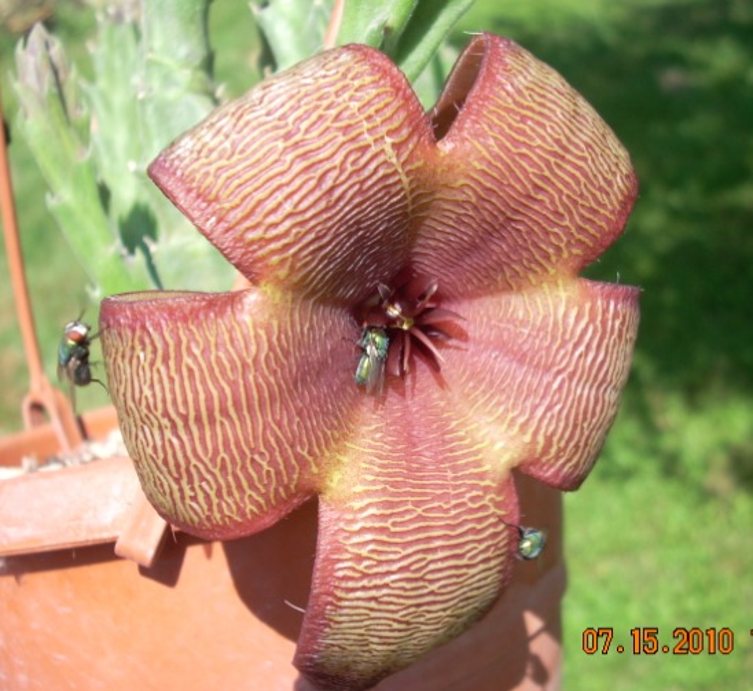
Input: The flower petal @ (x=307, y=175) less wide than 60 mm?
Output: yes
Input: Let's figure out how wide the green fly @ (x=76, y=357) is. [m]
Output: 0.004 m
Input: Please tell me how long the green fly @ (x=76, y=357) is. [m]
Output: 0.012 m
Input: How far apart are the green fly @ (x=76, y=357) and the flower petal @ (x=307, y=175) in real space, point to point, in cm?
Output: 6.3 cm
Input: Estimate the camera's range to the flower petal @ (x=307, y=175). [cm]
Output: 16.6 cm
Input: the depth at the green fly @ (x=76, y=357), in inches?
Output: 8.5 in
